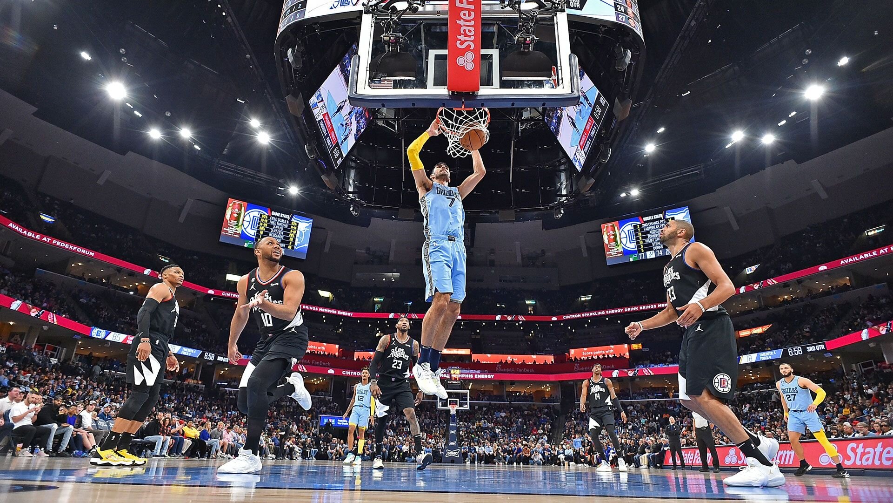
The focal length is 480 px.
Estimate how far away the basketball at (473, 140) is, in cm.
580.9
